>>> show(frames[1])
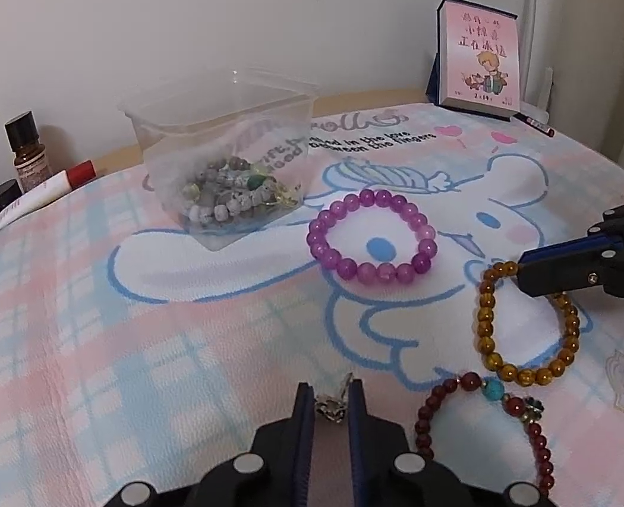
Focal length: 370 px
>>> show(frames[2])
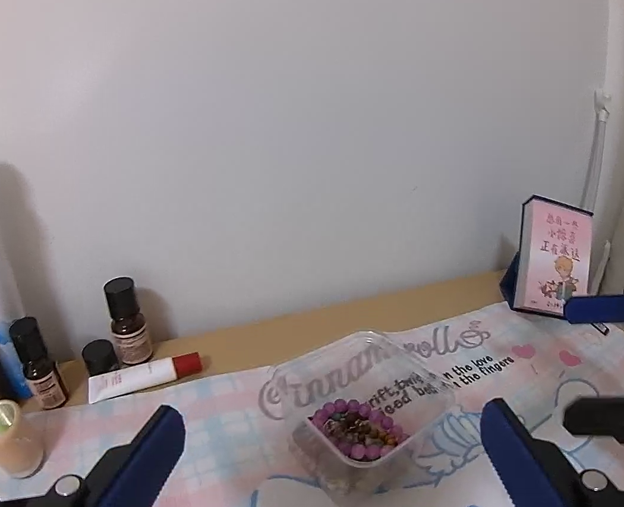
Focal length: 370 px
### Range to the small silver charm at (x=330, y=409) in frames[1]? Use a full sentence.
From the lens, the small silver charm at (x=330, y=409) in frames[1] is about 12.3 cm away.

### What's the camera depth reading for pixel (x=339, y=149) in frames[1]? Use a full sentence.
Pixel (x=339, y=149) in frames[1] appears at a camera distance of 29.4 cm.

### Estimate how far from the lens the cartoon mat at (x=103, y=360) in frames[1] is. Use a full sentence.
In camera coordinates, the cartoon mat at (x=103, y=360) in frames[1] has a depth of 13.8 cm.

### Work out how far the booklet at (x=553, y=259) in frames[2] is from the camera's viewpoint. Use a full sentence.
The distance between the camera and the booklet at (x=553, y=259) in frames[2] comes out to 41.0 cm.

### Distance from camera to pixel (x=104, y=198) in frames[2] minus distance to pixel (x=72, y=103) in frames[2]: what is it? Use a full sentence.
The depth gap between pixel (x=72, y=103) in frames[2] and the farther pixel (x=104, y=198) in frames[2] is 4.6 cm.

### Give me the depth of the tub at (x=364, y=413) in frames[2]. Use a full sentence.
In camera coordinates, the tub at (x=364, y=413) in frames[2] has a depth of 24.8 cm.

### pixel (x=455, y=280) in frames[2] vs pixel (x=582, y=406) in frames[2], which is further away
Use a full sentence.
As for pixel (x=455, y=280) in frames[2] and pixel (x=582, y=406) in frames[2], the farther away is pixel (x=455, y=280) in frames[2].

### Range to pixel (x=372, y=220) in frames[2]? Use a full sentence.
The depth of pixel (x=372, y=220) in frames[2] is 44.3 cm.

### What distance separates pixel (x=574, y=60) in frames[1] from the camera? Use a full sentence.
The range from the camera to pixel (x=574, y=60) in frames[1] is 47.5 cm.

